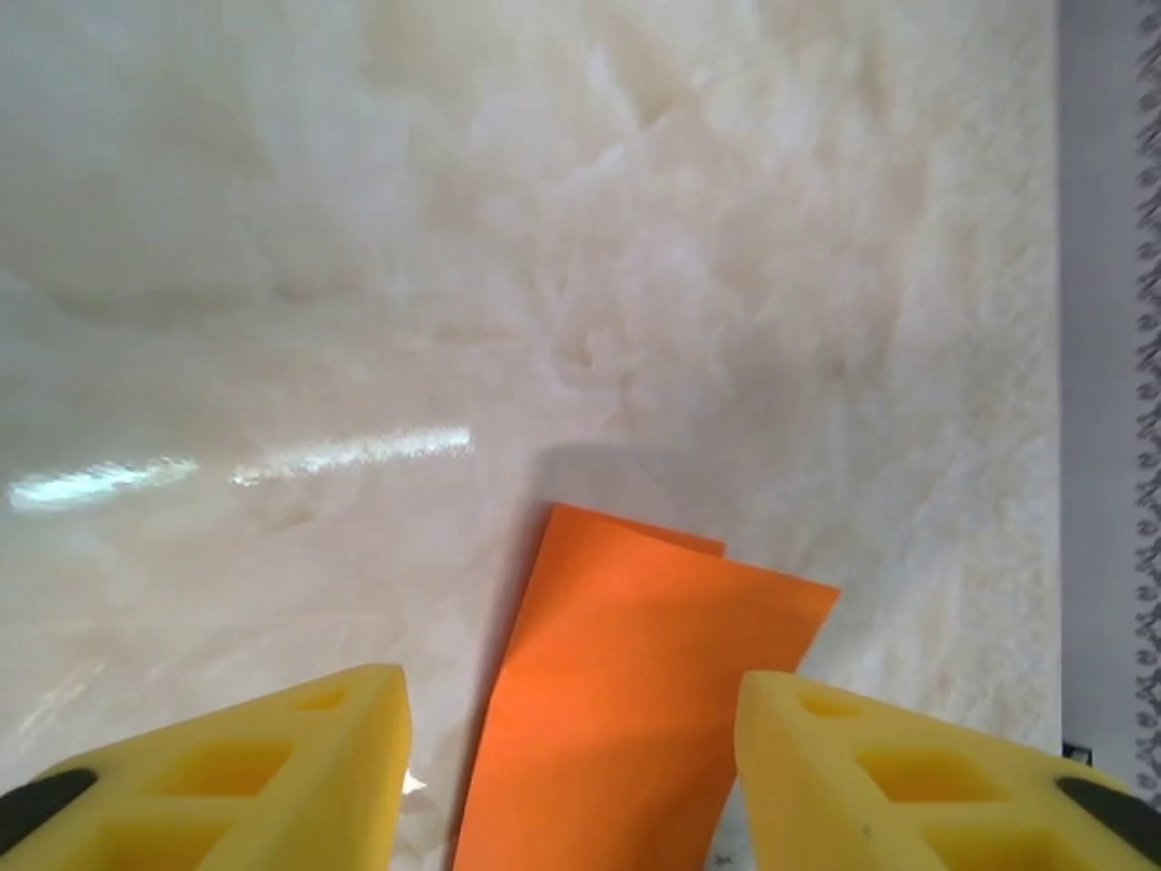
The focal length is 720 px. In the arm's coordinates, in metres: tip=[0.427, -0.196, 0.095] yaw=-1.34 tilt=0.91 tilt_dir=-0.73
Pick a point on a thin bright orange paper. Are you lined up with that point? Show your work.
Thin bright orange paper: pixel (606, 744)
Where the gripper would land, going straight down: (316, 616)
Gap right in the picture ~ 0.079 m
Gap up in the picture ~ -0.045 m
Picture right, in the arm's axes = (cos(yaw), sin(yaw)) = (cos(-1.34), sin(-1.34)) = (0.229, -0.973)
Picture up, in the arm's axes = (-sin(yaw), cos(yaw)) = (0.973, 0.229)
Move = gap right * picture right + gap up * picture up = 0.079 * (0.229, -0.973) + (-0.045) * (0.973, 0.229) = (-0.026, -0.087) m
New position = tip + move = (0.427, -0.196) + (-0.026, -0.087) = (0.401, -0.283) m
Length of the move = sqrt((-0.026)**2 + (-0.087)**2) = 0.091 m
Lined up (within 0.02 m)? 0.091 >= 0.02, so no
